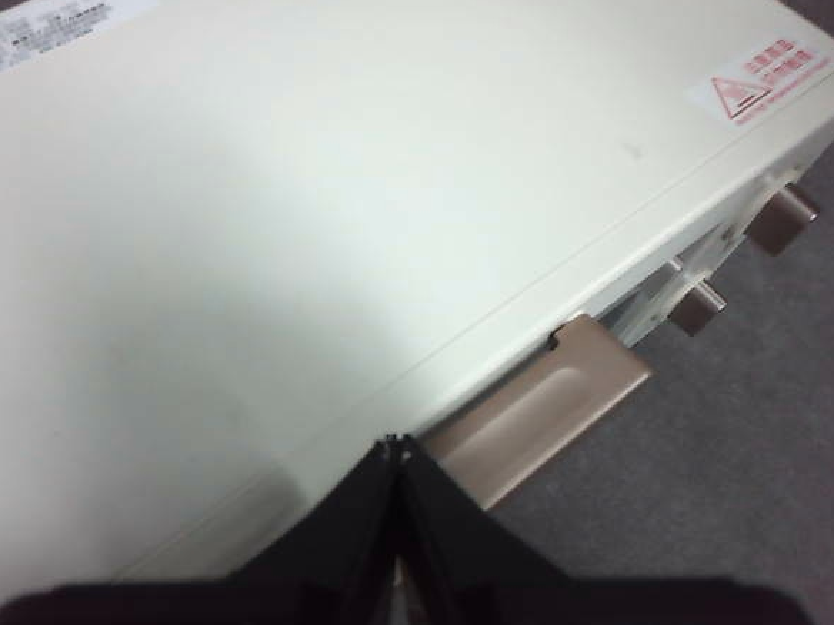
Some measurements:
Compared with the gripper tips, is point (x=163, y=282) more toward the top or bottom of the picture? Point (x=163, y=282) is nearer the top of the picture than the gripper tips.
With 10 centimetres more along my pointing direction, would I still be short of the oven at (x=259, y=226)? no
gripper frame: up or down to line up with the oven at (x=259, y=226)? Go up.
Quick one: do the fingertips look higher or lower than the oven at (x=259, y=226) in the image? The fingertips are lower in the image.
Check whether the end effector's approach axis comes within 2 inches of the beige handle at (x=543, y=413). yes
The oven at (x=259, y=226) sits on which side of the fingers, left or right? Left, judging by the image.
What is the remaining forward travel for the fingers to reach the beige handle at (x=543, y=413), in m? Around 0.044 metres to go.
